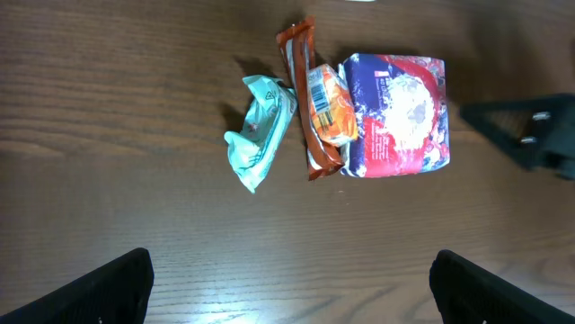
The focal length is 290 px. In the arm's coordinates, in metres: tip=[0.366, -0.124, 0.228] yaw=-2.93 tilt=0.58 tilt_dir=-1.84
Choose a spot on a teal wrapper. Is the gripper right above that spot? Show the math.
Teal wrapper: at (252, 144)
Going straight down, the gripper lands at: (225, 203)
Gap right in the picture ≈ 0.019 m
Gap up in the picture ≈ 0.060 m
Picture right, in the arm's axes = (cos(yaw), sin(yaw)) = (cos(-2.93), sin(-2.93)) = (-0.978, -0.210)
Picture up, in the arm's axes = (-sin(yaw), cos(yaw)) = (0.210, -0.978)
Move = gap right × picture right + gap up × picture up = 0.019 × (-0.978, -0.210) + 0.060 × (0.210, -0.978) = (-0.006, -0.063) m
Goal = tip + move = (0.366, -0.124) + (-0.006, -0.063) = (0.360, -0.187) m
Distance to move = √((-0.006)² + (-0.063)²) = 0.063 m
Lined up (within 0.02 m)? 0.063 ≥ 0.02, so no
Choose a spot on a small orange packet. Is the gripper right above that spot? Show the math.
Small orange packet: at (332, 115)
Going straight down, the gripper lands at: (225, 203)
Gap right in the picture ≈ 0.091 m
Gap up in the picture ≈ 0.088 m
Picture right, in the arm's axes = (cos(yaw), sin(yaw)) = (cos(-2.93), sin(-2.93)) = (-0.978, -0.210)
Picture up, in the arm's axes = (-sin(yaw), cos(yaw)) = (0.210, -0.978)
Move = gap right × picture right + gap up × picture up = 0.091 × (-0.978, -0.210) + 0.088 × (0.210, -0.978) = (-0.071, -0.105) m
Goal = tip + move = (0.366, -0.124) + (-0.071, -0.105) = (0.295, -0.229) m
Distance to move = √((-0.071)² + (-0.105)²) = 0.127 m
Lined up (within 0.02 m)? 0.127 ≥ 0.02, so no
